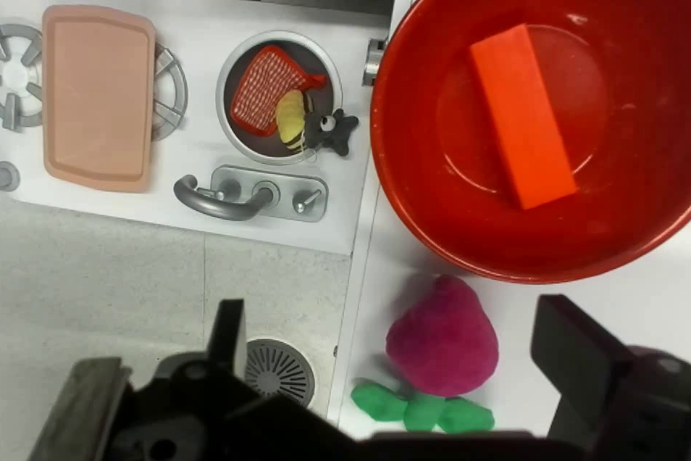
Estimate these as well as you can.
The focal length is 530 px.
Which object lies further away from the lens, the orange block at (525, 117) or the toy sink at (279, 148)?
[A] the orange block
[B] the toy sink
[B]
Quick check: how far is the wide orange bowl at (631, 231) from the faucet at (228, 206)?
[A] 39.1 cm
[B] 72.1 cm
[A]
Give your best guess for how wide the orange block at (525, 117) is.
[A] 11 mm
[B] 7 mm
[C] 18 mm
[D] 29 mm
[D]
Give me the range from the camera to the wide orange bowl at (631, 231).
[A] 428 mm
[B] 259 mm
[B]
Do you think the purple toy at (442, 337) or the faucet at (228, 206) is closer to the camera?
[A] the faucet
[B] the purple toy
[B]
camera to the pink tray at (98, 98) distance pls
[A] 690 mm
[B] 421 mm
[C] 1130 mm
[A]
